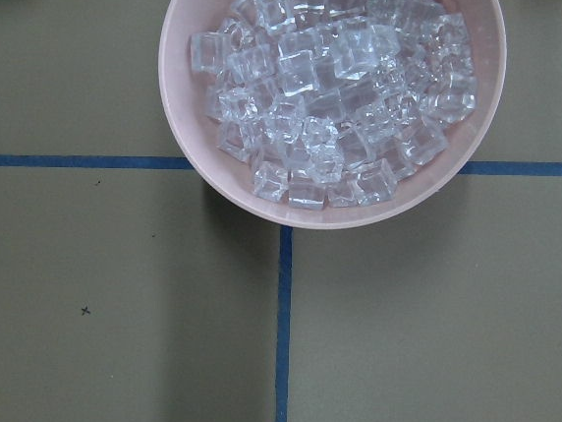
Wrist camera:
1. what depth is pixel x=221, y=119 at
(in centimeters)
About 31.8 centimeters.
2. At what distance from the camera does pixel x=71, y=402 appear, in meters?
About 0.379 meters.
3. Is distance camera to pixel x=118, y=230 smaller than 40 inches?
Yes.
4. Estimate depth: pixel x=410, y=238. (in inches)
About 14.0 inches.
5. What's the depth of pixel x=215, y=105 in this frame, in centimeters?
About 31.8 centimeters.
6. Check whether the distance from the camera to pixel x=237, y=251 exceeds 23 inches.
No.
